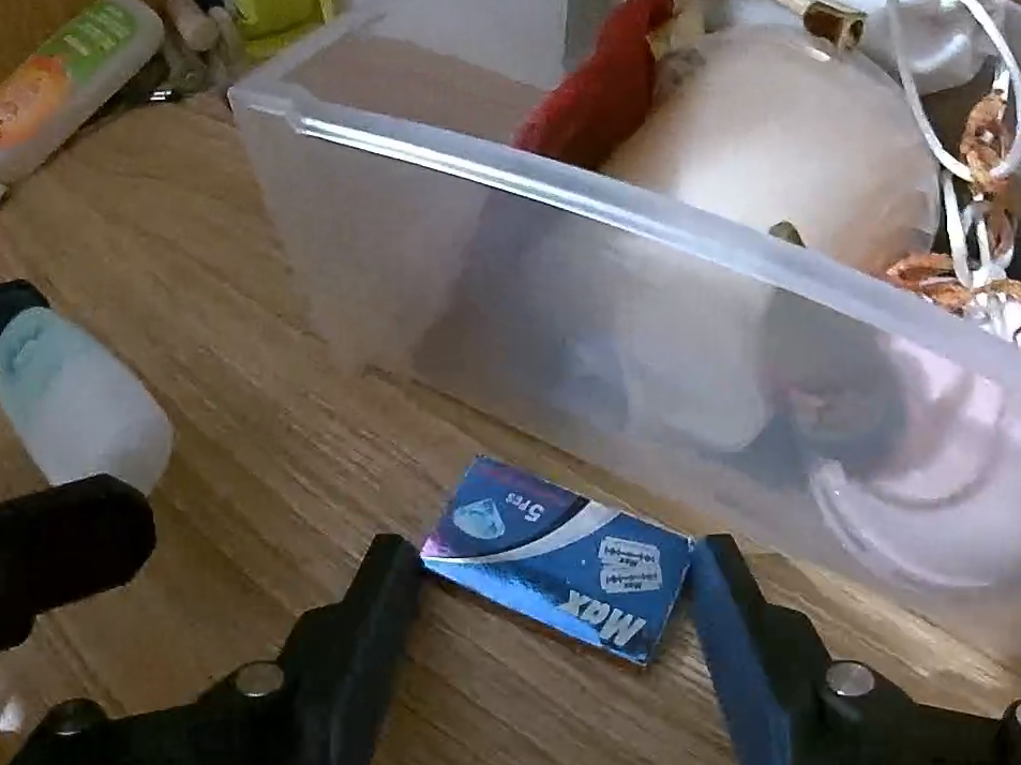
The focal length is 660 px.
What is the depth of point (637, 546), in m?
0.119
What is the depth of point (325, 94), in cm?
9.7
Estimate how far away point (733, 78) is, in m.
0.108
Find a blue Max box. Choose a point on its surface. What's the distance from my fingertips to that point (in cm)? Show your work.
Where the fingertips would meet: pixel (555, 569), depth: about 12.9 cm
Blue Max box: pixel (586, 569), depth: about 11.7 cm
Ahead = object depth - fingertip depth = 11.7 - 12.9 = -1.2 cm
Right of the fingertips: about 0.5 cm
Down from the fingertips: about -0.3 cm
Straight-line distance = sqrt(ahead^2 + right^2 + down^2) = sqrt((-1.2)^2 + 0.5^2 + (-0.3)^2) = 1.3 cm
